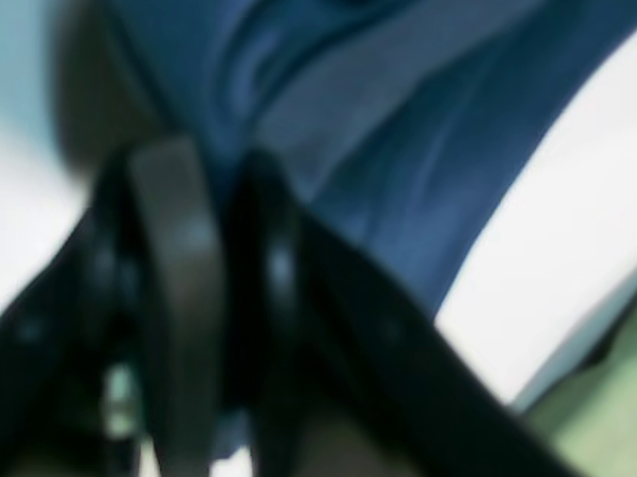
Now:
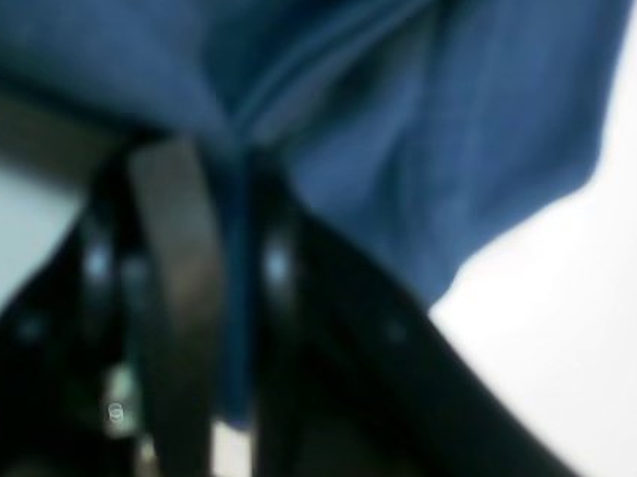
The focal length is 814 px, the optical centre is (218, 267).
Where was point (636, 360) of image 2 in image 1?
out of view
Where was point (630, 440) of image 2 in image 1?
out of view
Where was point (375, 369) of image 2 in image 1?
on the gripper
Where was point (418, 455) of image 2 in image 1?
on the gripper
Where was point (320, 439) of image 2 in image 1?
on the gripper
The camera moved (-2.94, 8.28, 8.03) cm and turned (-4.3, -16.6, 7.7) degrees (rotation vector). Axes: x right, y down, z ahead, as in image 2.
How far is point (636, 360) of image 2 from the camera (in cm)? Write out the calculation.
Same point in image 1: out of view, so can't triangulate
Depth by eye ≈ 16.4 cm
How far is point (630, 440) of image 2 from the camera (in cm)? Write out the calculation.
Same point in image 1: out of view, so can't triangulate
Depth by eye ≈ 17.7 cm
